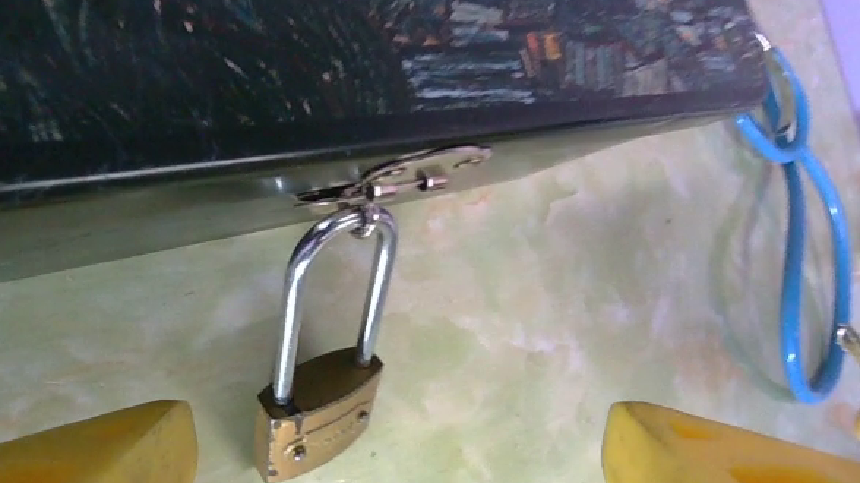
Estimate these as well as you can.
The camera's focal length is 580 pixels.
claw tip to the small brass padlock located at (319, 413) distance ... 36 millimetres.
